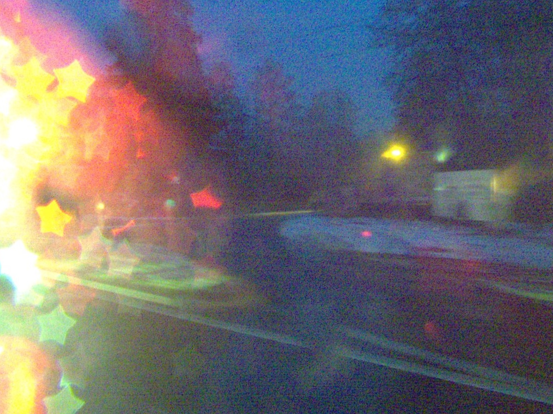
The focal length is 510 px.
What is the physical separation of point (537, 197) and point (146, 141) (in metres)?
28.1

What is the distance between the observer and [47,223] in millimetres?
31190

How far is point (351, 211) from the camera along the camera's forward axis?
27.0 metres

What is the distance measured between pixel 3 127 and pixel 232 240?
33.9 meters

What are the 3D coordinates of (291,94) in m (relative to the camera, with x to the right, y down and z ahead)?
(1.93, -15.10, 69.66)

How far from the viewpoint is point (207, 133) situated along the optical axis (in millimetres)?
39226

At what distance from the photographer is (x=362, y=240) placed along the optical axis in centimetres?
1546

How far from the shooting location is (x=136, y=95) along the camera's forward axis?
38635mm

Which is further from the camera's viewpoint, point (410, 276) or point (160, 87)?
point (160, 87)

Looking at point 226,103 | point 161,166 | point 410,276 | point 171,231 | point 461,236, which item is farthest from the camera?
point 226,103

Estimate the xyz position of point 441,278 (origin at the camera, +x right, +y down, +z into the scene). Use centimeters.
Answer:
(297, 126, 957)

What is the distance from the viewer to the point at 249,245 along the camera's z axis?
15091mm

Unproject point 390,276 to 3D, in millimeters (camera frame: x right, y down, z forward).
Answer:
(2127, 1273, 9912)

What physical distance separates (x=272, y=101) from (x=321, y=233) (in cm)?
5438

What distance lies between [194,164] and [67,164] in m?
10.4

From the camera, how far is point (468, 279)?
31.1 ft

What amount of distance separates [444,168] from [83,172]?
98.4 feet

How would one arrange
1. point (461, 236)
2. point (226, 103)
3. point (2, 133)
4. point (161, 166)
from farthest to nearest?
point (226, 103) → point (2, 133) → point (161, 166) → point (461, 236)

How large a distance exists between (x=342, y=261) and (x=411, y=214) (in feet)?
35.2

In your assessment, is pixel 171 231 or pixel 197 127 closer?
pixel 171 231

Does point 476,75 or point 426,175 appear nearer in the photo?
point 426,175

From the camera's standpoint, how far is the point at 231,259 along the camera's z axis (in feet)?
40.0

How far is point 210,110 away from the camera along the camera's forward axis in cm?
3949
